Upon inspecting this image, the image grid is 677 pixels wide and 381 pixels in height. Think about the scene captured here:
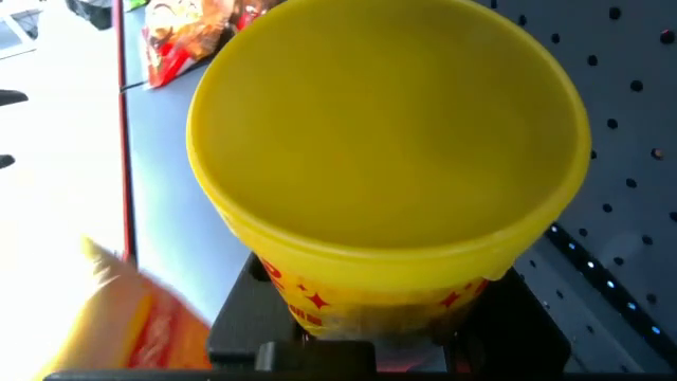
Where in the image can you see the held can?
(391,159)

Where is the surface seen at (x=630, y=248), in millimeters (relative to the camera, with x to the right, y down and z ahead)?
(173, 35, 202)

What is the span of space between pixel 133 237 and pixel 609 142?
1.269 ft

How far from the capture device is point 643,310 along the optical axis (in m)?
0.204

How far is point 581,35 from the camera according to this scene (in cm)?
17.9

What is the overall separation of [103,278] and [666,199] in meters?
0.242

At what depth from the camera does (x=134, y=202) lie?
0.363m

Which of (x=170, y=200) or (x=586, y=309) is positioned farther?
(x=170, y=200)

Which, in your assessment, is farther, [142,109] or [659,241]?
[142,109]

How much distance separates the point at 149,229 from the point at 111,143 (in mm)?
154

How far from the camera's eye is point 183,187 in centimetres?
37.2

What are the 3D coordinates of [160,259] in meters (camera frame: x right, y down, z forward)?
(-0.165, 0.066, 0.320)

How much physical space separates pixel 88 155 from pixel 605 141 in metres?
0.503

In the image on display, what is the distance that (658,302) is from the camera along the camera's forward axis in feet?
0.641

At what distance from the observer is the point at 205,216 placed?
1.139 ft

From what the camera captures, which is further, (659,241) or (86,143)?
(86,143)

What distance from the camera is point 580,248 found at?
23.2 centimetres

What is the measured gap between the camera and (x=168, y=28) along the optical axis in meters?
0.460
